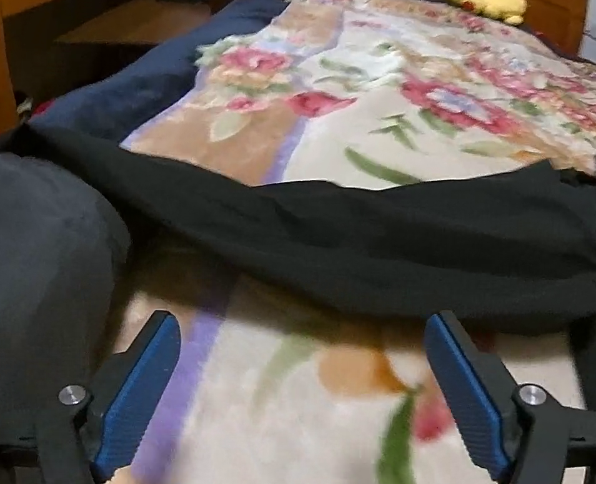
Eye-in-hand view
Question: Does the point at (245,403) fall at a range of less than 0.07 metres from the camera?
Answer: nope

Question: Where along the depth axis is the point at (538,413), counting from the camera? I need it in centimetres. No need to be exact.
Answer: about 6 centimetres

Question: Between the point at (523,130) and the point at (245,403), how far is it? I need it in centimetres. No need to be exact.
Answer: about 51 centimetres

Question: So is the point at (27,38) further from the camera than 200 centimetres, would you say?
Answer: nope

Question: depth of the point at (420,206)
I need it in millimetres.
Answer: about 217 millimetres

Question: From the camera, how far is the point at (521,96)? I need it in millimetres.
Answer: about 614 millimetres

